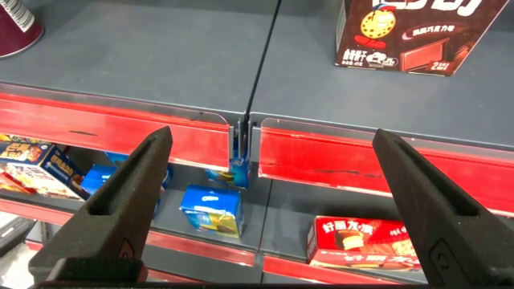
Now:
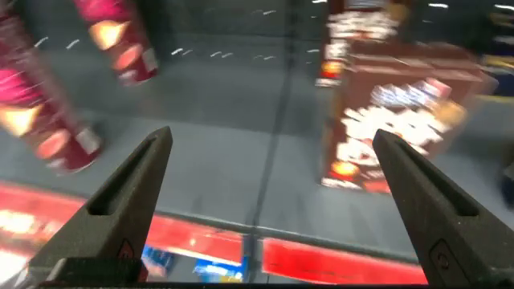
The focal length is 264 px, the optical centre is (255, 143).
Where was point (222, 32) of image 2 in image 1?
out of view
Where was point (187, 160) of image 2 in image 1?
[159, 43]
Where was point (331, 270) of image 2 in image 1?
[350, 167]
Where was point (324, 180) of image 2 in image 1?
[344, 54]
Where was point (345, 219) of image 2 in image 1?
[371, 103]
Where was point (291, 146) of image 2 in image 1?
[295, 28]
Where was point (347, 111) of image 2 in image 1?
out of view
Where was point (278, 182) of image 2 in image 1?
[279, 65]
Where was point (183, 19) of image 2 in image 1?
out of view
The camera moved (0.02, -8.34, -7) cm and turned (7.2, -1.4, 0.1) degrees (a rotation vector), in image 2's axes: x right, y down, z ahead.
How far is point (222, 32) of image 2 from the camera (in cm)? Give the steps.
In image 1: out of view, so can't triangulate
Depth by eye ~ 45.4 cm
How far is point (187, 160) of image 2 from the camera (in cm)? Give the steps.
In image 1: (159, 43)
Lens distortion: small
Without the rotation = (159, 43) rotated by (-7.2, 1.4, -0.1) degrees = (170, 80)
Parallax in y = 80 - 160 = -80 px
Pixels from centre = 80 - 143 = -63 px
Depth = (focal length * move down - pixels from centre * move ahead) / parallax = (264 * (-8.34) - (-63) * (-7)) / (-80) = (-2201.76 - 441) / (-80) = -2642.76 / (-80) = 33.0 cm
